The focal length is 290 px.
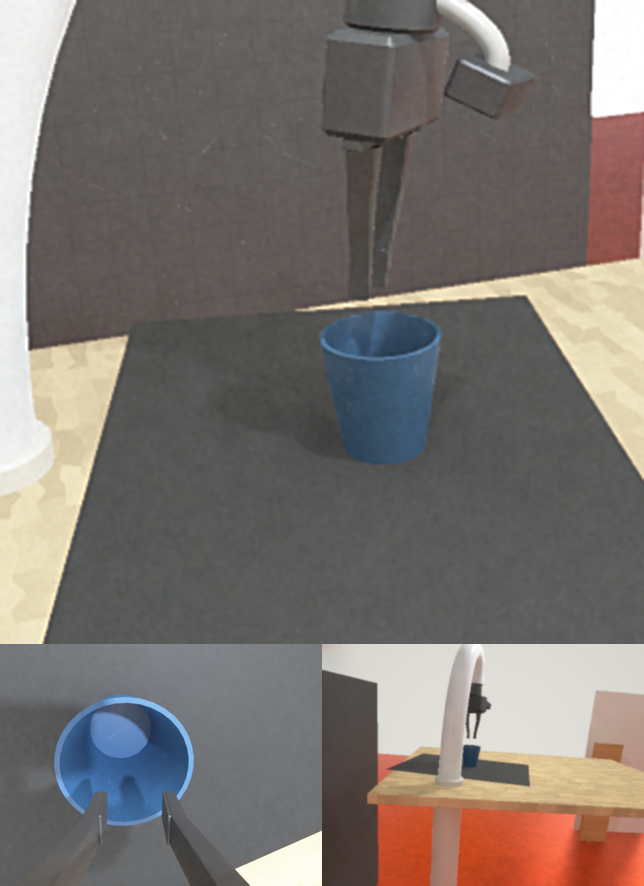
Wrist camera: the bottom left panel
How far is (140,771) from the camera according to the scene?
226mm

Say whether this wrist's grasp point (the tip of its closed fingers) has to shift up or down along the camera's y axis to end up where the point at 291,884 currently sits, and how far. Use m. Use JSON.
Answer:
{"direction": "down", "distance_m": 0.123}

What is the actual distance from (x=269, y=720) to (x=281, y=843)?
0.144 m

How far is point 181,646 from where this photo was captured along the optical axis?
0.740ft

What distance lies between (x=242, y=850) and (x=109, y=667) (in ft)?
0.772

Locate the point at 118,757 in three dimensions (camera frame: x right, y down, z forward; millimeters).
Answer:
(-37, -7, 248)

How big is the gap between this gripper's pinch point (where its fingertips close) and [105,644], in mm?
137

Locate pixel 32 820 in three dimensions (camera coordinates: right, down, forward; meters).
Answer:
(-0.122, 0.053, 0.263)

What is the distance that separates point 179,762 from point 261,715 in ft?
0.376

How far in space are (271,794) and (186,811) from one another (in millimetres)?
88

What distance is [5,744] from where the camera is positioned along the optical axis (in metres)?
0.231

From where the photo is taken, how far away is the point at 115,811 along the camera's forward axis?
0.619 feet

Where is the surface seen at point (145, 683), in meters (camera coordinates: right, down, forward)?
(-0.013, -0.067, 0.232)

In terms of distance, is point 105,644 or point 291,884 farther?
point 291,884

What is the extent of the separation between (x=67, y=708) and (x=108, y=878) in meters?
0.186

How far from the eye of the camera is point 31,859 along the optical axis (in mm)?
280

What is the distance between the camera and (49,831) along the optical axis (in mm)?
271

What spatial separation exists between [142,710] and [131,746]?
3.2cm

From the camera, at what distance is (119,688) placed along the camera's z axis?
9.04 inches

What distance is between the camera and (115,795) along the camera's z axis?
203 mm

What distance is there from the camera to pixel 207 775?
0.275 metres
